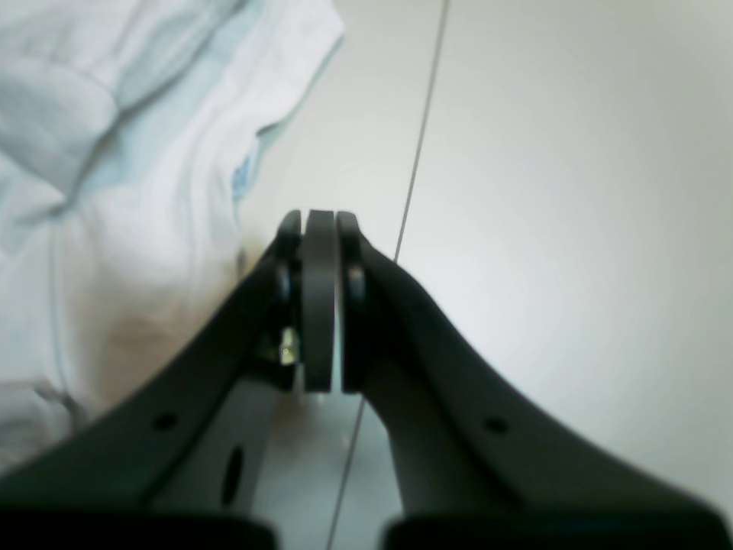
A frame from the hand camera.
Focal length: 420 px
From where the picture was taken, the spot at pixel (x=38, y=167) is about 17.8 cm away.
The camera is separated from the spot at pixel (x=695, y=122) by 20.7 cm.
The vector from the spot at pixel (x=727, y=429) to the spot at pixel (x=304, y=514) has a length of 19.3 cm.
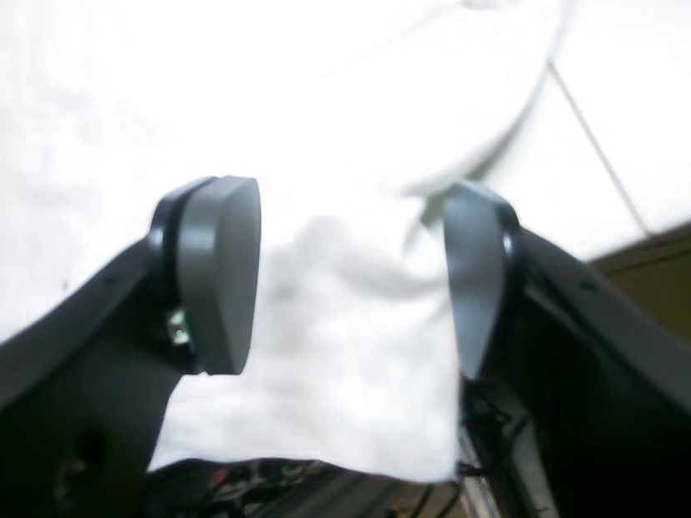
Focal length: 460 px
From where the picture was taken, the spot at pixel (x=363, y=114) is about 17.7 cm away.
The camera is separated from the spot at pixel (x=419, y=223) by 16.5 cm.
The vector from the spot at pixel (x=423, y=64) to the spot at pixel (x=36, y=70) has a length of 24.2 cm.
